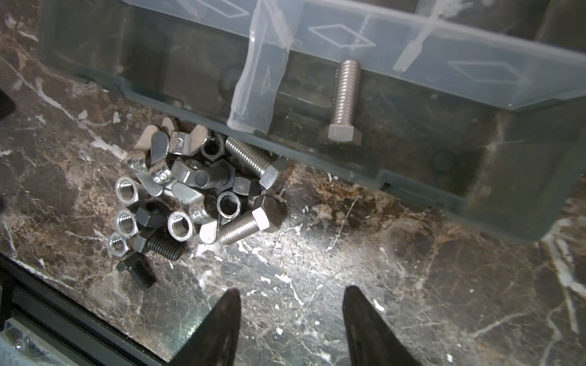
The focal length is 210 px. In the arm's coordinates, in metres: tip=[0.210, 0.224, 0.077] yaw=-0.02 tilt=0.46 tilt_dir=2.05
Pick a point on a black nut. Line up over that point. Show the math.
Black nut: pixel (151, 215)
Going straight down, the gripper lands at: (310, 245)
Offset right in the image ≈ -0.125 m
Offset up in the image ≈ 0.020 m
Image right, in the arm's axes = (cos(yaw), sin(yaw)) = (cos(-0.02), sin(-0.02)) = (1.000, -0.020)
Image up, in the arm's axes = (-sin(yaw), cos(yaw)) = (0.020, 1.000)
Move = offset right · image right + offset up · image up = -0.125 · (1.000, -0.020) + 0.020 · (0.020, 1.000) = (-0.125, 0.022) m
Goal = tip + move = (0.210, 0.224) + (-0.125, 0.022) = (0.085, 0.246) m
Length of the move = √((-0.125)² + 0.022²) = 0.127 m
Already lined up (within 0.02 m)? 0.127 ≥ 0.02, so no
